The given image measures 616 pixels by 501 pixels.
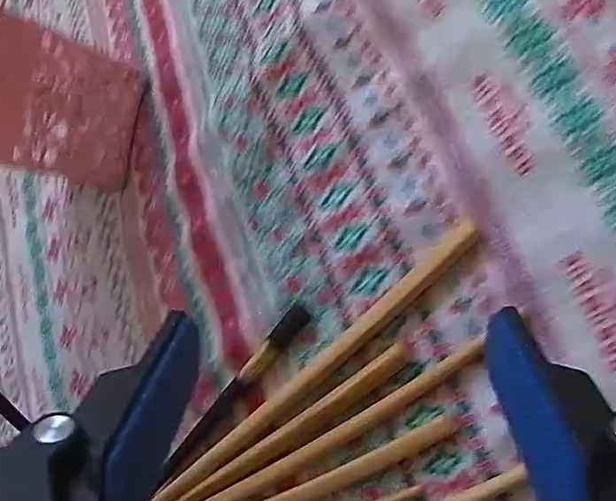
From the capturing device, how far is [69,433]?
0.075 meters

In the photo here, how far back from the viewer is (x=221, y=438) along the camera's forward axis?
0.228 m

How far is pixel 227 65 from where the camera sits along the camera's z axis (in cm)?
24.6

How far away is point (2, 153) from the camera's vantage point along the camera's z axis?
217 millimetres

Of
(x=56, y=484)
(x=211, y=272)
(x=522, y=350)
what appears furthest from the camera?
(x=211, y=272)

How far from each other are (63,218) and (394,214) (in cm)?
21.9

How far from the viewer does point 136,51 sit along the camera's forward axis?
290 mm

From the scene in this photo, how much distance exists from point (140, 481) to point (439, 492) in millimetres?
124

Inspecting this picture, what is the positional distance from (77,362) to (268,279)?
5.79 inches

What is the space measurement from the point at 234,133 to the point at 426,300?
0.111m

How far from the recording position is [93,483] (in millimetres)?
71

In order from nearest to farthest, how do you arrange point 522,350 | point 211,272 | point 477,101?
point 522,350 → point 477,101 → point 211,272

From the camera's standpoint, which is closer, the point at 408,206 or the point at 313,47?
the point at 408,206

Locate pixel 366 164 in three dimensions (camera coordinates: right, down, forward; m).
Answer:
(0.022, -0.032, 0.199)

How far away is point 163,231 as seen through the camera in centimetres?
25.6

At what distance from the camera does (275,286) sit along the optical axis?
21.7 centimetres

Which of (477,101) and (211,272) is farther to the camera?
(211,272)

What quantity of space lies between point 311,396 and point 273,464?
35 mm

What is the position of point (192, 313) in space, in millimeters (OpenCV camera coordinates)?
(-52, 29, 241)

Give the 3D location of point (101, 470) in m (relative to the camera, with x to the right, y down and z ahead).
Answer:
(-0.031, 0.034, 0.073)

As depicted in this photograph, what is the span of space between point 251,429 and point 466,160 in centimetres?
13.5

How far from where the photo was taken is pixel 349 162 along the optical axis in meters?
0.202

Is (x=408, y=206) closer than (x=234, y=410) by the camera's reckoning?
Yes
